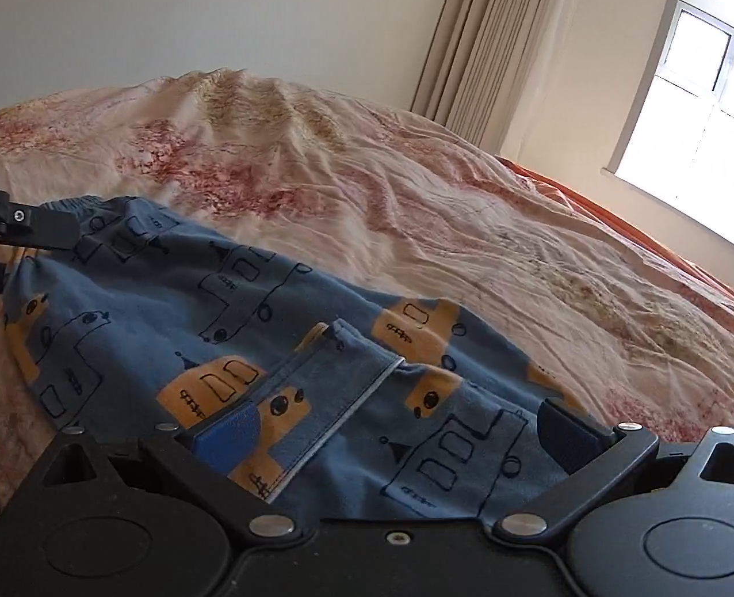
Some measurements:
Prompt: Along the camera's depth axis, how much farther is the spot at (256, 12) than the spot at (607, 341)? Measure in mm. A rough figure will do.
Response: 1065

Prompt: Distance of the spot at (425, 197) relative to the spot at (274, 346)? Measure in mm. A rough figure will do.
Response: 308

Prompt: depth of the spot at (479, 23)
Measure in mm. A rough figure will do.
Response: 2241

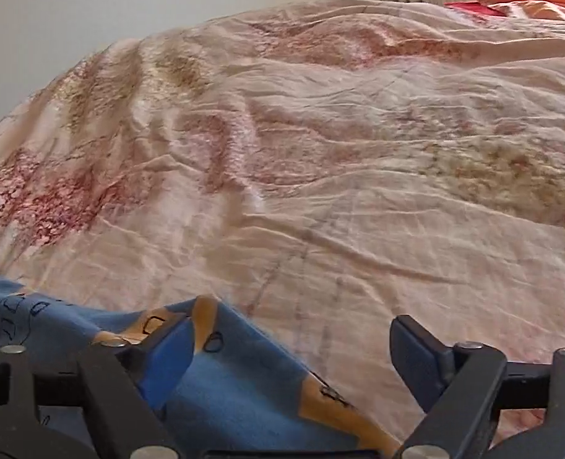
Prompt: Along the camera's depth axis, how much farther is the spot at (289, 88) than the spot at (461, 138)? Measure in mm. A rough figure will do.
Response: 141

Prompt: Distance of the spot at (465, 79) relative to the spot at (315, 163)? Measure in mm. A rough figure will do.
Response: 174

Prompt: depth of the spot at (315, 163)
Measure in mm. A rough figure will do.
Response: 322

